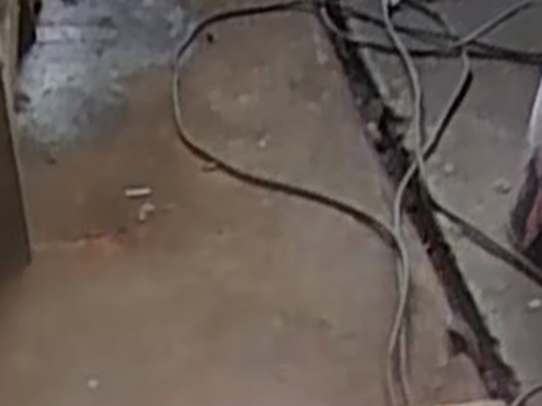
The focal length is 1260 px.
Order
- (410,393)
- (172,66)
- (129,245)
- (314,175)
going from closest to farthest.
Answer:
(410,393), (129,245), (314,175), (172,66)

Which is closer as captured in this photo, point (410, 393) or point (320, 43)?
point (410, 393)

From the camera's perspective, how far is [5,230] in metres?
1.09

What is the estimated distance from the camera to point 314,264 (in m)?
1.14

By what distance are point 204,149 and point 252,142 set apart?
0.163 feet

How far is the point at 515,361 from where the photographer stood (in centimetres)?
104.5

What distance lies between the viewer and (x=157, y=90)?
1336 millimetres

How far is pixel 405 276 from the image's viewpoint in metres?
1.13

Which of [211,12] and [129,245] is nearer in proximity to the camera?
[129,245]

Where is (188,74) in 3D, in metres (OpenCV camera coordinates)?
(-0.089, -0.139, 1.358)

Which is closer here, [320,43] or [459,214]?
[459,214]

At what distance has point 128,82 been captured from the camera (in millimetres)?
1339

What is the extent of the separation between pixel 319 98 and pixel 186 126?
150 millimetres

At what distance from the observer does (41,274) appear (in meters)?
1.09

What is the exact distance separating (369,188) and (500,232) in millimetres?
135

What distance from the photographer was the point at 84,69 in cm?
134.7

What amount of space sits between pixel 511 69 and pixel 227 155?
324mm

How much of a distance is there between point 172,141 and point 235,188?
0.11 meters

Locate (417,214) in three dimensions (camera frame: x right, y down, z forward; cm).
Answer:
(13.8, 1.1, 119.3)

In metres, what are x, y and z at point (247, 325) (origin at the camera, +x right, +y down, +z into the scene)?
(-0.020, 0.104, 1.067)

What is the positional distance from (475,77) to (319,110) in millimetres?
170

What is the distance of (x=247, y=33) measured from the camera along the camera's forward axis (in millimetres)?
1437

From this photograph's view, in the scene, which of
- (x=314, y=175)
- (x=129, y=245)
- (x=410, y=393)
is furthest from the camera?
(x=314, y=175)
